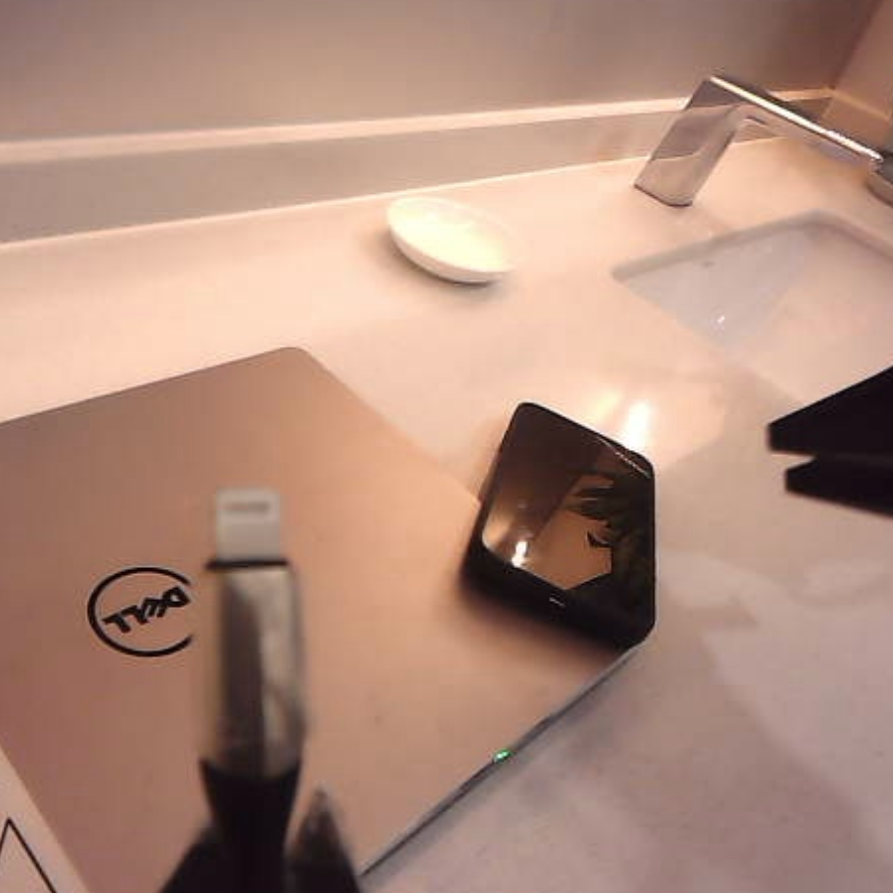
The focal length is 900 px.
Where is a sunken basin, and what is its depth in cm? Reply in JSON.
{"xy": [751, 282], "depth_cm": 76.4}
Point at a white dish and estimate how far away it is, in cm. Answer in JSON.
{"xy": [447, 237], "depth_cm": 65.6}
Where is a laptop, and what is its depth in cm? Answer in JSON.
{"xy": [8, 584], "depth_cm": 31.0}
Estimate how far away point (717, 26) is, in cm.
90.9
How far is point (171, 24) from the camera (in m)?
0.51
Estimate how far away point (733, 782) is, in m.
0.35
